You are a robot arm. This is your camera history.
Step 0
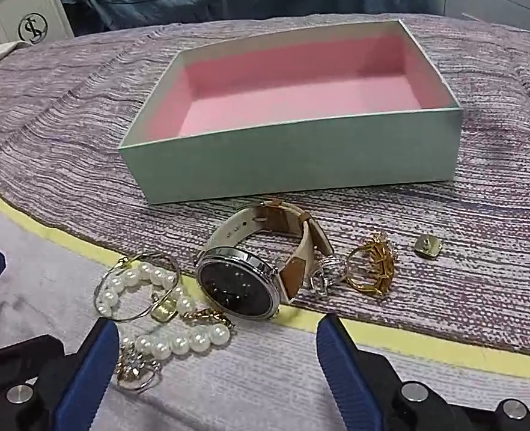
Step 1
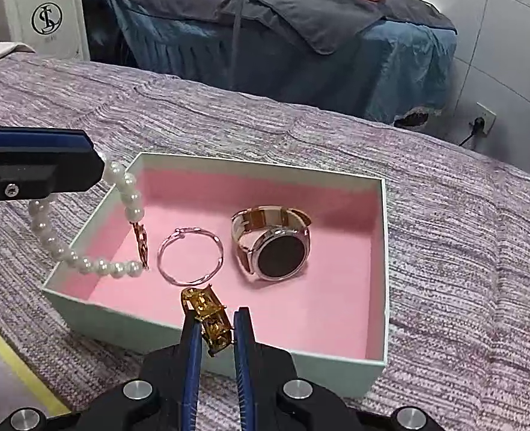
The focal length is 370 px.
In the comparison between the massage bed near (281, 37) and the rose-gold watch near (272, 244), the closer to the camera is the rose-gold watch.
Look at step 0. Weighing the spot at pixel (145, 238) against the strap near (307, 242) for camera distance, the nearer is the strap near (307, 242).
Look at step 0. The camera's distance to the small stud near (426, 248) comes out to 17.5 cm.
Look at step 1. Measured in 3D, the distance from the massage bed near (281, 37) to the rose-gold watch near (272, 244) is 70.2 cm.
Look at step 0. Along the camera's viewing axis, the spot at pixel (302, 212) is 17.9 cm out.
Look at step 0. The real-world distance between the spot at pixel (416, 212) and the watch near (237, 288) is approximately 10.8 cm.
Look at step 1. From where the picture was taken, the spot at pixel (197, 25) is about 102.7 cm away.
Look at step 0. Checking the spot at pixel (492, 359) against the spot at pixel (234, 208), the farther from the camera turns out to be the spot at pixel (234, 208).
